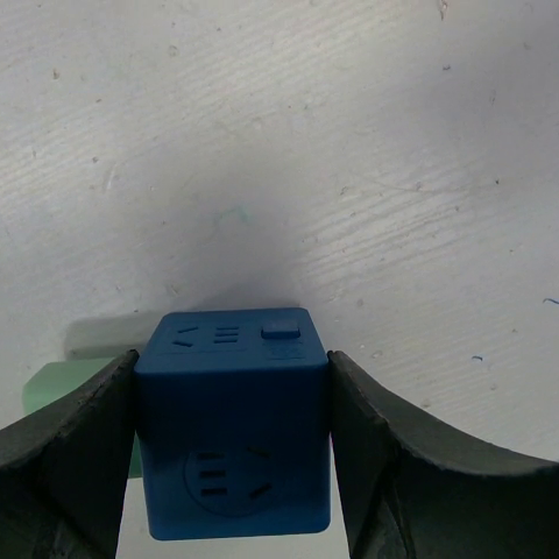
Q: Give the straight-line distance between the blue cube socket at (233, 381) and the tool tip. (in cm) Number only.
A: 2.3
